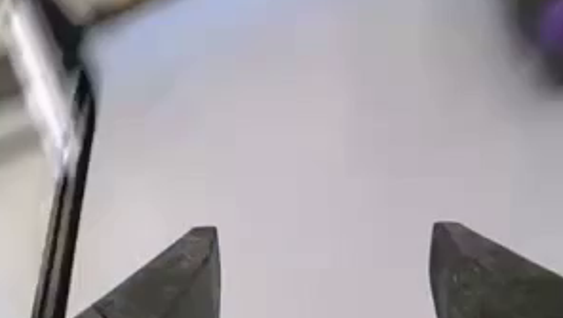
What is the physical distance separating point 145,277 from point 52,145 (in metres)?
0.474

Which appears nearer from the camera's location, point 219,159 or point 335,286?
point 335,286

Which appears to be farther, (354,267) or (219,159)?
(219,159)

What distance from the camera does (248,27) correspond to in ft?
1.651

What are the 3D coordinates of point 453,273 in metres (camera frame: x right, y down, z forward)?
(0.026, 0.017, 0.094)

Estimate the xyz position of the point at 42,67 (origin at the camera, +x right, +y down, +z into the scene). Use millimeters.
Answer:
(-192, -73, 489)

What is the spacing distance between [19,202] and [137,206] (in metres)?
0.124

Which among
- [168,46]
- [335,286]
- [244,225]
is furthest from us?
[168,46]

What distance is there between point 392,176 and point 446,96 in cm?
6.4

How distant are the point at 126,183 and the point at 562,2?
318 mm

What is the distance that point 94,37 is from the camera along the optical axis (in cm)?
56.8

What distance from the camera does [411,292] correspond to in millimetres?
327

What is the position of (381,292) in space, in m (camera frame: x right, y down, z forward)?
(0.053, 0.072, 0.333)

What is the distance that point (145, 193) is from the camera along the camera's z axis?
1.458 feet

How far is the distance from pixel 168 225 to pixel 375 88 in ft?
0.550

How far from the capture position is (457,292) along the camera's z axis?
92 mm

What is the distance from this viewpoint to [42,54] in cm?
49.0

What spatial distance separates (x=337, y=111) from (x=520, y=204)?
0.447 feet

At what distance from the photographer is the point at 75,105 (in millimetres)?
503

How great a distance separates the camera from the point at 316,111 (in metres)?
0.424

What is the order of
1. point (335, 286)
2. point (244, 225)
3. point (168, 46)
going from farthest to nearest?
point (168, 46) → point (244, 225) → point (335, 286)

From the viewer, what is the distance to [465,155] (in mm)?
360
